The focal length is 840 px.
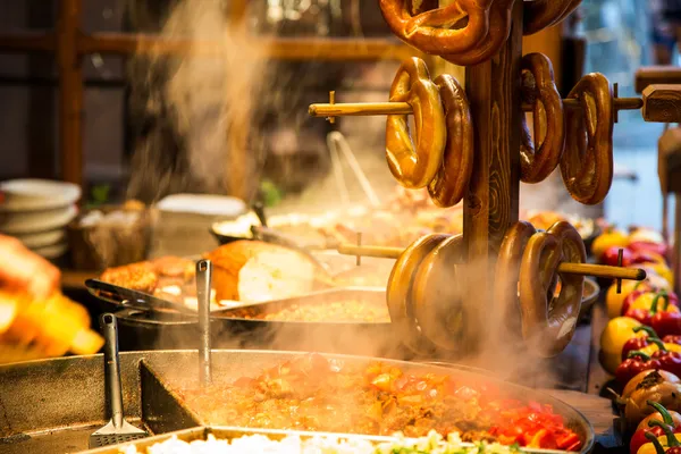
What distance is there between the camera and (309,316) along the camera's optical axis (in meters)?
3.29

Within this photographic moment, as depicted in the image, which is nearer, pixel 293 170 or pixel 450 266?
pixel 450 266

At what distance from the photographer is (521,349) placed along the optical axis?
2152mm

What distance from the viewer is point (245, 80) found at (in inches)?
264

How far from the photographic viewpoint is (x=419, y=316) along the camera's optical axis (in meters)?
2.13

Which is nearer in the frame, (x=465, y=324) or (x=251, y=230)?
(x=465, y=324)

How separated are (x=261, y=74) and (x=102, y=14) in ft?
6.59

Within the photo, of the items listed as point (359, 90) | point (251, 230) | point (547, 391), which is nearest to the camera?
point (547, 391)

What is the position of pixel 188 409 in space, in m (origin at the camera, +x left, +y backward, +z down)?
(0.40, -2.20, 0.48)

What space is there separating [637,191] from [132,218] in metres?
8.25

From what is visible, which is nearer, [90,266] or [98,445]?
[98,445]

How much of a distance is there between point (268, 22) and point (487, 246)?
512 cm

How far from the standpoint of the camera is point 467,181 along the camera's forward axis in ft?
6.86

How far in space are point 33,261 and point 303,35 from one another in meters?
4.75

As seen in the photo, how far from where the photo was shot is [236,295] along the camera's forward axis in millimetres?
3562

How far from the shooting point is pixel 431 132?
201cm

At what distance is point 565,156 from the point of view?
7.20 feet

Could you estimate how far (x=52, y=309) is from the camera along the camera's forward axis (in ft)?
8.21

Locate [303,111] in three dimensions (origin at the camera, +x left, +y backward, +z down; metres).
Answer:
(0.33, -7.57, -1.03)

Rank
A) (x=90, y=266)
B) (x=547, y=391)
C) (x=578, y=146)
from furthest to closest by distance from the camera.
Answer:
1. (x=90, y=266)
2. (x=547, y=391)
3. (x=578, y=146)

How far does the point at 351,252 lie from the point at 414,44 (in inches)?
25.1

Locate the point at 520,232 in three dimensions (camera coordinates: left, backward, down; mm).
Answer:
(-445, -2086, 13)

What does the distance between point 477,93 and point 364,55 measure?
4.58 metres
